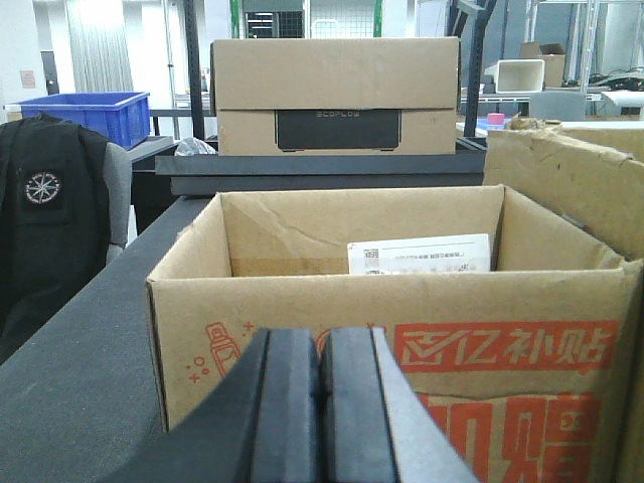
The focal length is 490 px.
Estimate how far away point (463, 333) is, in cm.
21.9
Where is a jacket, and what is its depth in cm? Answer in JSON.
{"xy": [50, 231], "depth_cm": 108.3}
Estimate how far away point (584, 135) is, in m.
0.383
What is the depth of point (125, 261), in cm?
67.4
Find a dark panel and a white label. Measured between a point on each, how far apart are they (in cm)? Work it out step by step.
Dark panel: at (338, 131), depth: about 96.3 cm
White label: at (420, 254), depth: about 34.6 cm
Gap in the image plane: about 19.7 cm
Depth gap = 96.3 - 34.6 = 61.7 cm
Straight-line distance = sqrt(gap in the image plane^2 + depth gap^2) = sqrt(19.7^2 + 61.7^2) = 64.8 cm
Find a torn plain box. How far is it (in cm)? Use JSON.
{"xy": [579, 181], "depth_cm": 28.6}
